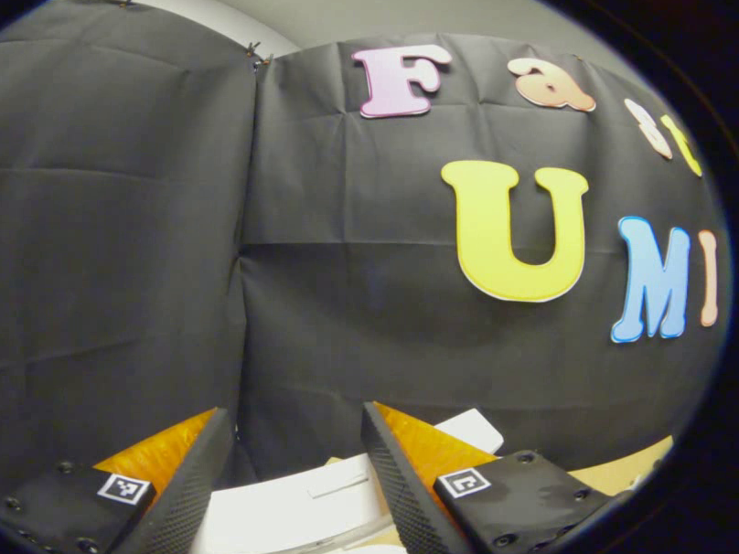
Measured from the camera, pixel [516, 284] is 560 mm away.
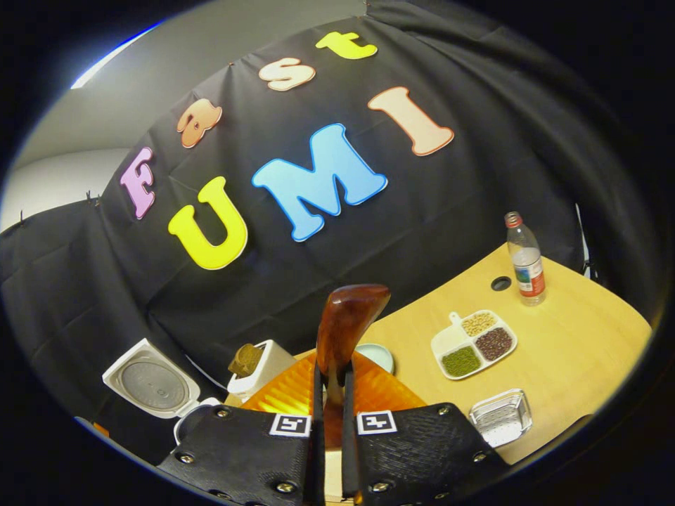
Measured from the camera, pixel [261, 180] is 686 mm away.
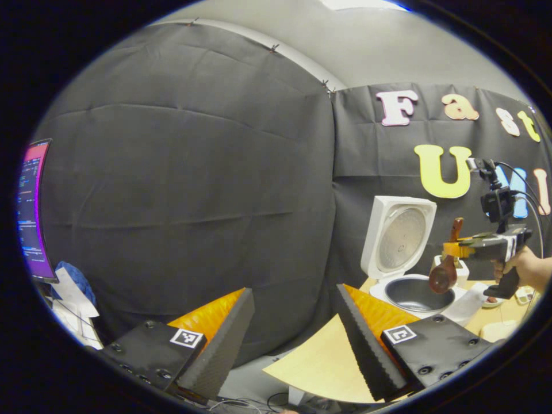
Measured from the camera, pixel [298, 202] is 926 mm away.
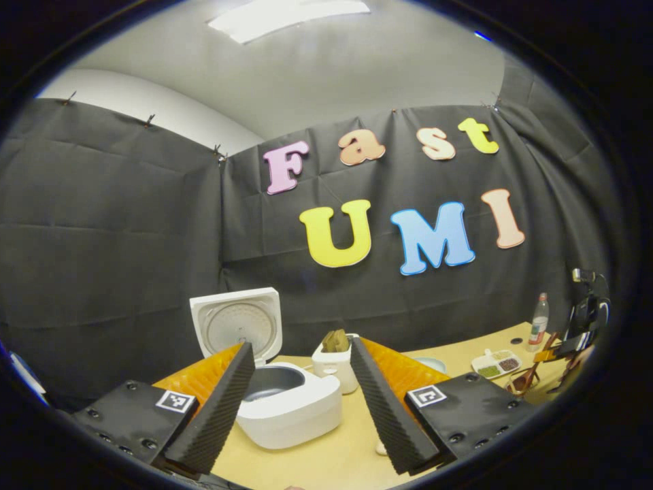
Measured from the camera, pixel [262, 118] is 2421 mm away.
